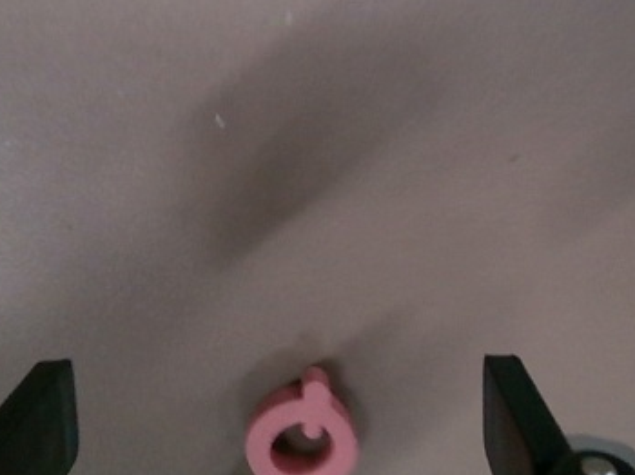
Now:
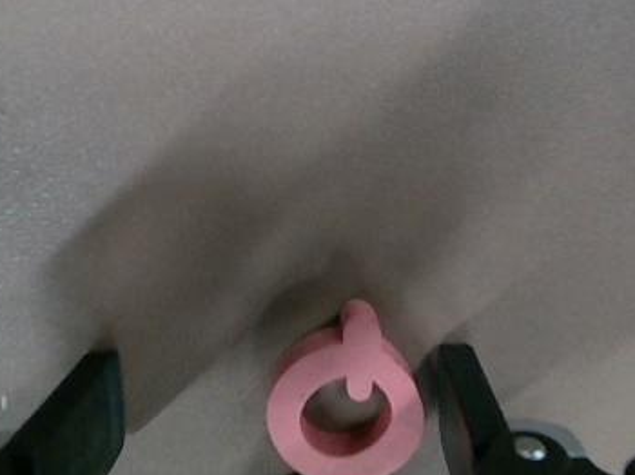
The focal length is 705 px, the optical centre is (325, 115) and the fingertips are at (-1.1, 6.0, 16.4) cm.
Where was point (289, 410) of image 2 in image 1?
[262, 442]
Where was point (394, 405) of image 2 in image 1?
[336, 442]
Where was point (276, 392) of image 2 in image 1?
[253, 429]
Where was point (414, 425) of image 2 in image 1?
[350, 456]
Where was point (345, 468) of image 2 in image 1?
out of view
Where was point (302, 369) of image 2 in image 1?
[272, 414]
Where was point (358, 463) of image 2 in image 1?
out of view
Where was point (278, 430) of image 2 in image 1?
[252, 454]
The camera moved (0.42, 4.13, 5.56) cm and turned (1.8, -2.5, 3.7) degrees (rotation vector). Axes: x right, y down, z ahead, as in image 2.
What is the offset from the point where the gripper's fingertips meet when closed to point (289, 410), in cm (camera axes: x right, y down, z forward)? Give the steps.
In image 1: (262, 442)
Lens distortion: small
With the camera's turn undone = (262, 442) rotated by (-1.8, 2.5, -3.7) degrees = (314, 471)
Disparity in y = 471 − 410 = 61 px
Pixels from centre = 471 − 115 = 356 px
Depth = (focal length × move down − pixels from centre × move ahead) ÷ disparity = (705 × 4.13 − 356 × 5.56) ÷ 61 = (2911.65 − 1979.36) ÷ 61 = 932.29 ÷ 61 = 15.3 cm
Right of the camera = (x − centre x) × depth ÷ focal length = (289 − 325) × 15.3 ÷ 705 = -0.8 cm
Down from the camera = (y − centre y) × depth ÷ focal length = (410 − 115) × 15.3 ÷ 705 = 6.4 cm
From the fingertips = (right, down, depth) − fingertips = (-0.8, 6.4, 15.3) − (-1.1, 6.0, 16.4) = (0.3, 0.4, -1.1) cm
If I closed now, would that point be between the fingertips? yes
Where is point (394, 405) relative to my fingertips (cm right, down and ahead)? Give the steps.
In image 1: (336, 442)
Lens distortion: small
With the camera's turn undone = (336, 442) rotated by (-1.8, 2.5, -3.7) degrees = (389, 468)
Disparity in y = 468 − 405 = 63 px
Pixels from centre = 468 − 115 = 353 px
Depth = (focal length × move down − pixels from centre × move ahead) ÷ disparity = (705 × 4.13 − 353 × 5.56) ÷ 63 = (2911.65 − 1962.68) ÷ 63 = 948.97 ÷ 63 = 15.1 cm
Right of the camera = (x − centre x) × depth ÷ focal length = (394 − 325) × 15.1 ÷ 705 = 1.5 cm
Down from the camera = (y − centre y) × depth ÷ focal length = (405 − 115) × 15.1 ÷ 705 = 6.2 cm
From the fingertips = (right, down, depth) − fingertips = (1.5, 6.2, 15.1) − (-1.1, 6.0, 16.4) = (2.6, 0.2, -1.3) cm
If I closed now, would that point be between the fingertips? maybe
